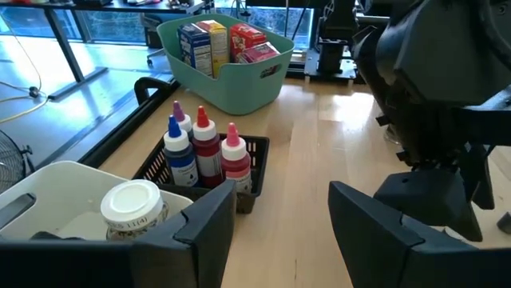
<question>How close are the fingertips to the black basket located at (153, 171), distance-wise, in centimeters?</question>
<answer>27.7 centimeters</answer>
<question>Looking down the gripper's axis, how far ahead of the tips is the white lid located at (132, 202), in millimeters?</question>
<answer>75 millimeters</answer>
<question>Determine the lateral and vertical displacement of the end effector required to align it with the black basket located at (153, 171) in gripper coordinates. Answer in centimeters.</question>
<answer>14.9 centimeters left, 9.3 centimeters down</answer>
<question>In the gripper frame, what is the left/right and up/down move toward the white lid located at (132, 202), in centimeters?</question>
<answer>10.8 centimeters left, 5.4 centimeters down</answer>
